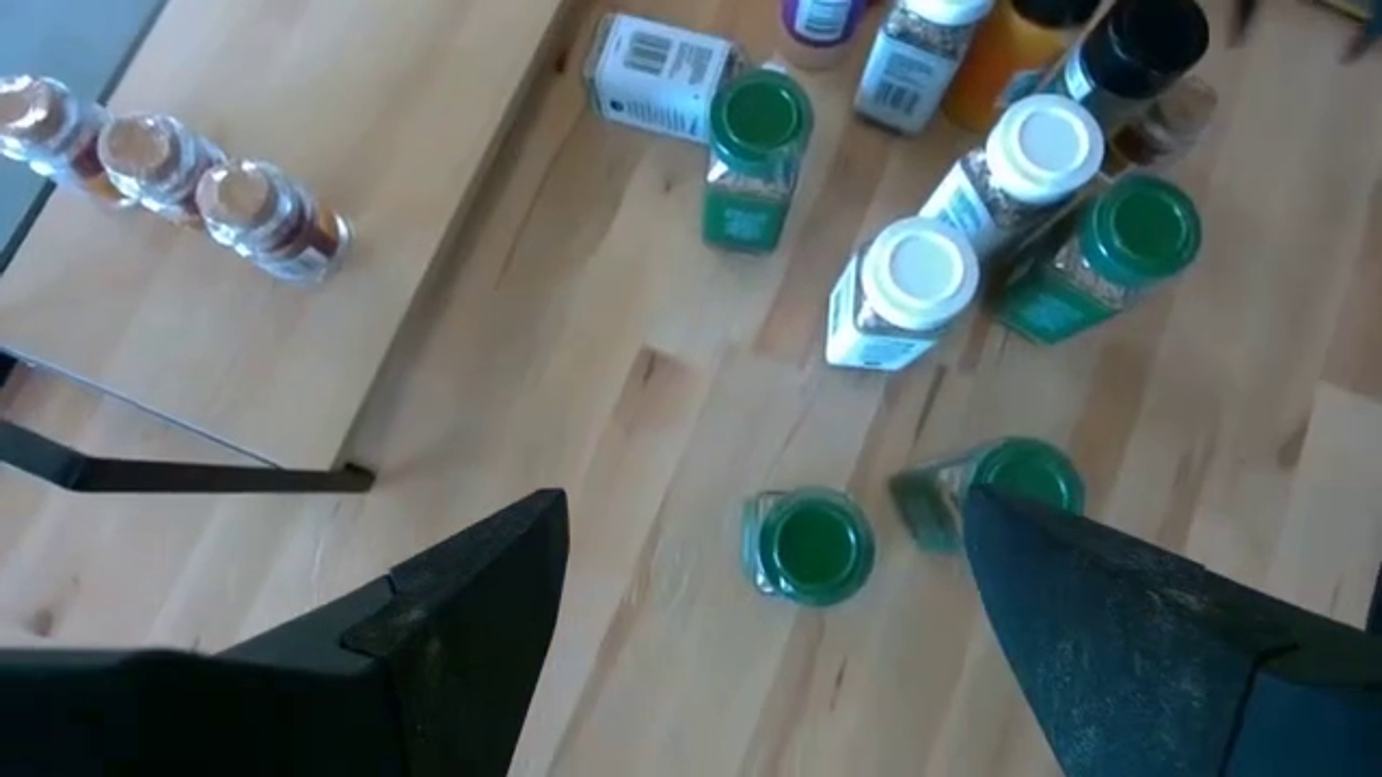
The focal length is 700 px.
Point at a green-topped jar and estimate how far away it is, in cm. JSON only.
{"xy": [810, 542], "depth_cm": 26.4}
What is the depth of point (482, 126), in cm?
36.1
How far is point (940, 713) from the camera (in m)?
0.357
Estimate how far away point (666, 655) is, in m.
0.362
